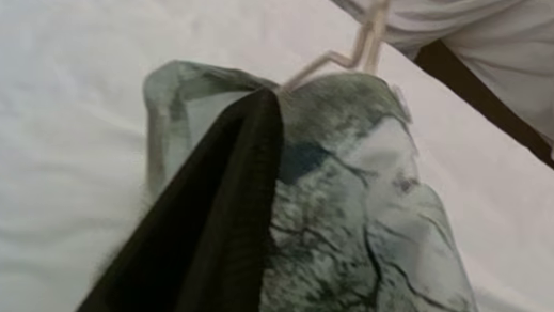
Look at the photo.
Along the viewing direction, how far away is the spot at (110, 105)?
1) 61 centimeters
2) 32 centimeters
1)
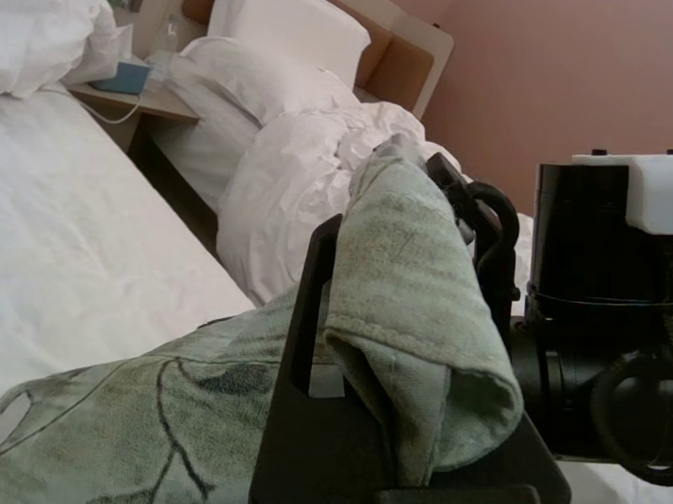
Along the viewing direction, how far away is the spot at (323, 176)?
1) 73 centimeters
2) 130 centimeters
2)
